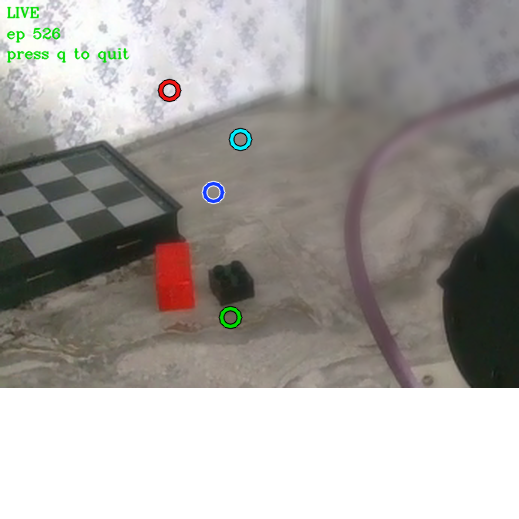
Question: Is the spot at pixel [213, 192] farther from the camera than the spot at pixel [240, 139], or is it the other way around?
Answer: the spot at pixel [240, 139]

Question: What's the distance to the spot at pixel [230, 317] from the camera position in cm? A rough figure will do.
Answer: 50 cm

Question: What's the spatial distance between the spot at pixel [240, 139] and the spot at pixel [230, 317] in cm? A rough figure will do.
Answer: 35 cm

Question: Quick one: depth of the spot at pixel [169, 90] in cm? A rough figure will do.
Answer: 84 cm

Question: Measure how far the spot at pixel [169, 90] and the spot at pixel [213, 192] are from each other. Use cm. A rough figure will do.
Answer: 21 cm

